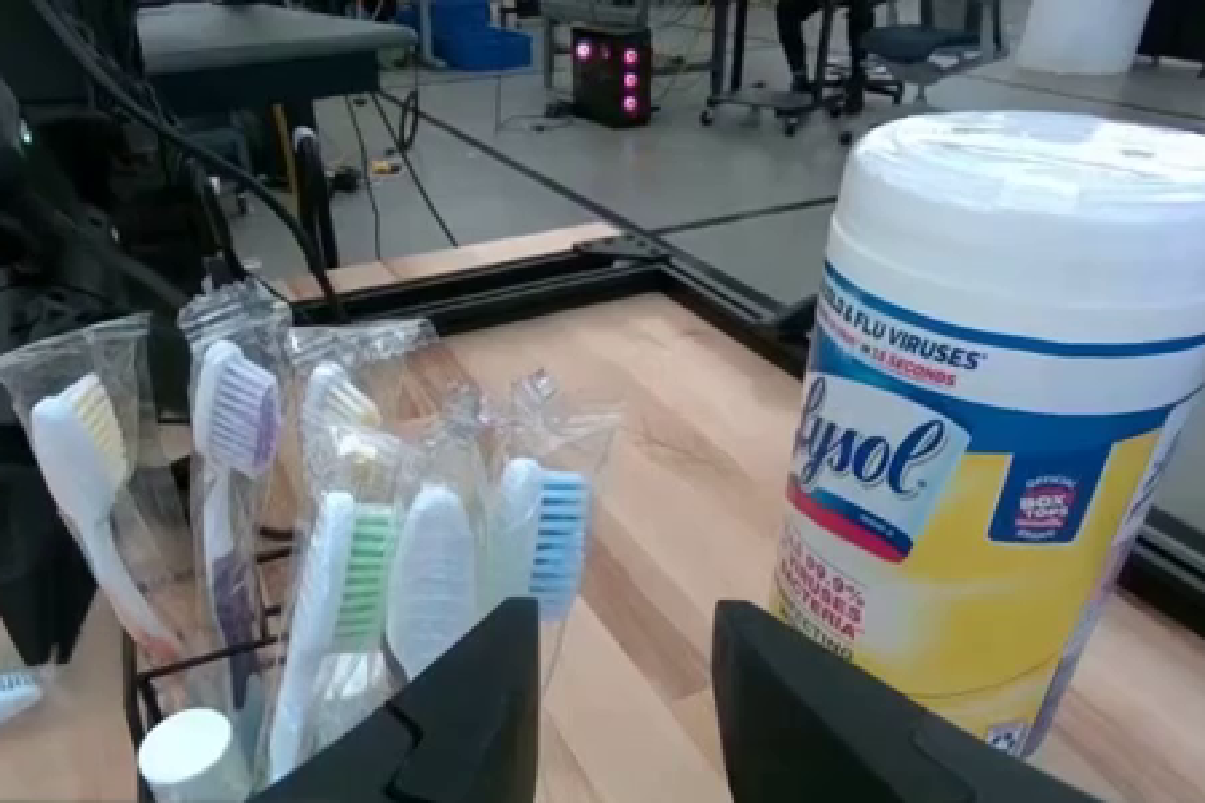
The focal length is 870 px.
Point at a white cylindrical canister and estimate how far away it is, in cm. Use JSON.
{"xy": [1053, 236], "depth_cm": 19.9}
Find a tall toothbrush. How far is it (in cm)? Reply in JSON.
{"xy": [236, 400], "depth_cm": 18.7}
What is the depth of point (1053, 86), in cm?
494.2
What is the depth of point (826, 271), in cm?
25.5
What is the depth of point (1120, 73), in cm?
519.7
